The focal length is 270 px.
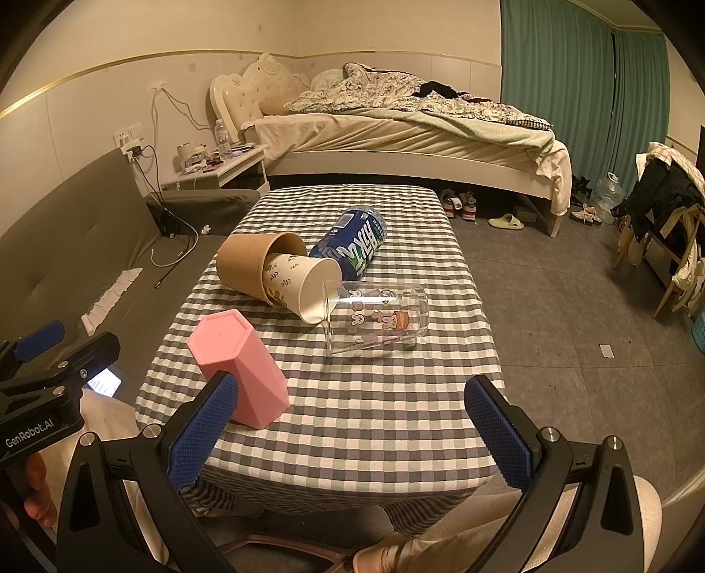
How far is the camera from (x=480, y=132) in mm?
1092

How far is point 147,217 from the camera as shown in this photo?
84.2 cm

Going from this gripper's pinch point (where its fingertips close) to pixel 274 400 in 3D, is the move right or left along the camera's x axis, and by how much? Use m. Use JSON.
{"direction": "left", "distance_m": 0.067}

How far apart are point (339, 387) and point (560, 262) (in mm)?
1543

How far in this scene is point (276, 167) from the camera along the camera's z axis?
1454 millimetres

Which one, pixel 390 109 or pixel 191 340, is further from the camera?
pixel 390 109

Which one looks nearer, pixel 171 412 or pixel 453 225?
pixel 171 412

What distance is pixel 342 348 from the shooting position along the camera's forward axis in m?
0.26

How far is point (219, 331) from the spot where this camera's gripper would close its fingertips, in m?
0.11

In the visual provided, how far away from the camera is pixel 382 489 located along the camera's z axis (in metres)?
0.17

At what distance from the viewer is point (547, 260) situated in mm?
1213

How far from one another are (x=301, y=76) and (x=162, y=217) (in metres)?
2.18

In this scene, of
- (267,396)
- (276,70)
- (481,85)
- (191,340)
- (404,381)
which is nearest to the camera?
(191,340)

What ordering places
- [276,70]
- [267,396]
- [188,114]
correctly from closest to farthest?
[267,396] → [188,114] → [276,70]

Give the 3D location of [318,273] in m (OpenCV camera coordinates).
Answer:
(-0.035, -0.023, 0.277)

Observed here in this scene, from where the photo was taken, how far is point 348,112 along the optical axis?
1.25 m

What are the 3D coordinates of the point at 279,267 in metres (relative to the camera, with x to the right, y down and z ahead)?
(-0.080, -0.031, 0.285)

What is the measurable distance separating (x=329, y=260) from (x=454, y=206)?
1427 mm

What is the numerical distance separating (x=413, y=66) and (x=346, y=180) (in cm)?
170.8

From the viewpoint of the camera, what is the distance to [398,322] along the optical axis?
9.53 inches

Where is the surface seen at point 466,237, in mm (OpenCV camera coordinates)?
(611, -314, 1358)

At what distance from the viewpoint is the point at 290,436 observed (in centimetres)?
20.9

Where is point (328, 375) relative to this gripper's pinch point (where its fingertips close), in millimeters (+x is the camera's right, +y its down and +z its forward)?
(-25, 40, 126)

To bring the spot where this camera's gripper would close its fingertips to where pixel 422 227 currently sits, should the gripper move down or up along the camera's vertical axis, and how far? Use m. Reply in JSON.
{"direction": "up", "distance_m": 0.153}

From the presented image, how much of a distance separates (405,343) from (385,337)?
0.135 ft

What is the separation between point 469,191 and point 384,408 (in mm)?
1616
